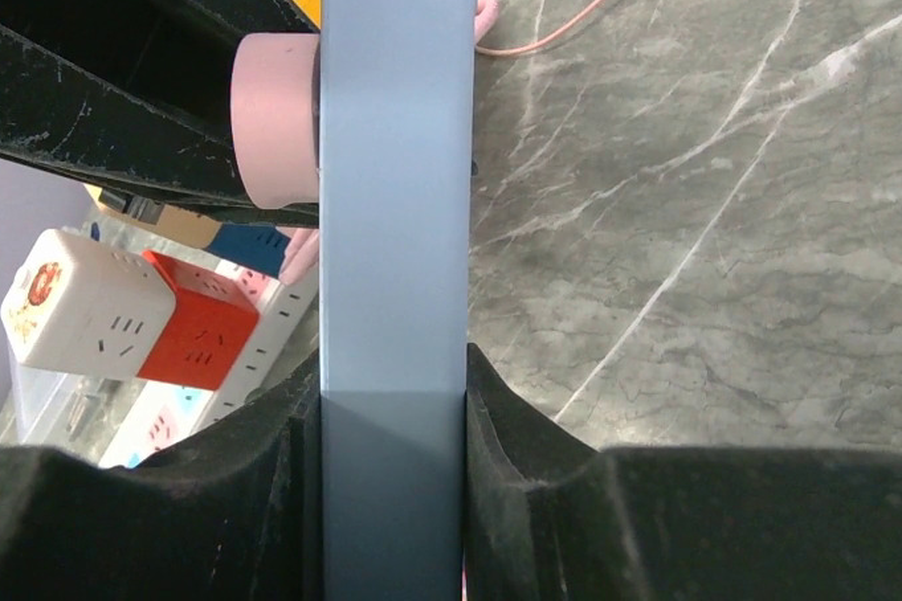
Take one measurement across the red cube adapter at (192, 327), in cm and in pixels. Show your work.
Real size ~ 7.2 cm
Endpoints: (182, 384), (204, 268)
Size in the image = sqrt((204 - 182)**2 + (384 - 268)**2) = 118 px
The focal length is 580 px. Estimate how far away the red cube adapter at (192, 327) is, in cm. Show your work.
Depth = focal length * real size / size in the image = 580 * 7.2 / 118 = 35.4 cm
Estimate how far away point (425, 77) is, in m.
0.100
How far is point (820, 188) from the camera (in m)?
0.218
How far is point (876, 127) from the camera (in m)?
0.213
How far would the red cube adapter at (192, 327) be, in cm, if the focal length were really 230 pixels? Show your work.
Depth = focal length * real size / size in the image = 230 * 7.2 / 118 = 14.0 cm
